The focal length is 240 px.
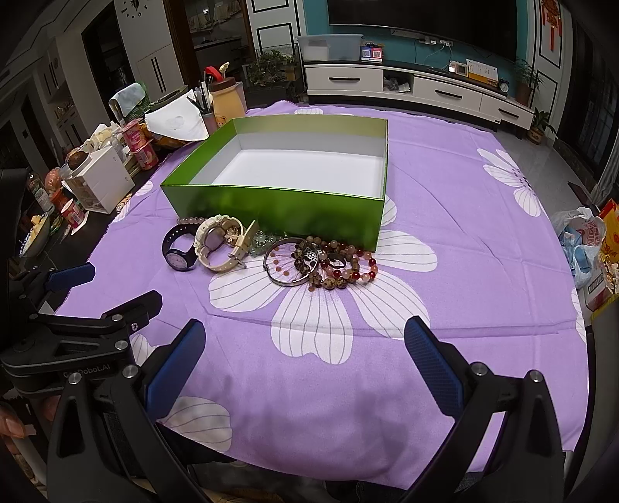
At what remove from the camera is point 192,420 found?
0.158 m

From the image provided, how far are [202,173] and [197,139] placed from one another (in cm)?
18.1

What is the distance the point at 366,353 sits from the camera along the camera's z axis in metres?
0.190

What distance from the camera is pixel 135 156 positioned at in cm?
43.6

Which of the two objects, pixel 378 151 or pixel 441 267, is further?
pixel 378 151

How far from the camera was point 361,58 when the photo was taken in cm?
133.4

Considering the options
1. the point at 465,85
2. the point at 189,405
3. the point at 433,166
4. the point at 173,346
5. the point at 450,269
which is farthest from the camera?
the point at 465,85

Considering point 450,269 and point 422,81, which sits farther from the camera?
point 422,81

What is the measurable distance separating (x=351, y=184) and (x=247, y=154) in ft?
0.698

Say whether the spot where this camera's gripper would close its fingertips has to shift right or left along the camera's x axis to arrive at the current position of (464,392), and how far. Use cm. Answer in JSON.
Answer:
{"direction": "right", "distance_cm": 5.1}

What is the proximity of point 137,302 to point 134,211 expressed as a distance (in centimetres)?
34.1

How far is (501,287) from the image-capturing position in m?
0.203

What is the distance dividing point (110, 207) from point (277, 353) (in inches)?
18.75

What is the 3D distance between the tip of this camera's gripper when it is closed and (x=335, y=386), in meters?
0.092

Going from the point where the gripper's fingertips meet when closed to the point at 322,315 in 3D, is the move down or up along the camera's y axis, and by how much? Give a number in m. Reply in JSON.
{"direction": "down", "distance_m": 0.023}

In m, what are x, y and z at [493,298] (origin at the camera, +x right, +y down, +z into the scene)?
(0.205, 0.051, 0.197)

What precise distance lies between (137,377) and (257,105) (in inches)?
78.25

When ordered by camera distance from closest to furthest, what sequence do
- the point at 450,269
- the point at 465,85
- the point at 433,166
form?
the point at 450,269, the point at 433,166, the point at 465,85

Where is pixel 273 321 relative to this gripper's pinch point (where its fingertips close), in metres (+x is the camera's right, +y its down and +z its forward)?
(-0.032, 0.029, 0.087)

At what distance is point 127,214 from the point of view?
1.177 feet

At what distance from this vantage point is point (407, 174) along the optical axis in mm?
335

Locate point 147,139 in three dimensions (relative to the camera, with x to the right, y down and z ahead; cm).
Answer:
(-38.2, -27.0, 43.5)

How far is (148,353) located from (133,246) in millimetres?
186

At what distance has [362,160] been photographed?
0.361m

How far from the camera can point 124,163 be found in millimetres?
446

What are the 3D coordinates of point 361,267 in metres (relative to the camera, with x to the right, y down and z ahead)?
(0.058, 0.016, 0.246)

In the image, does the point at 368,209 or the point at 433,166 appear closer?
the point at 368,209
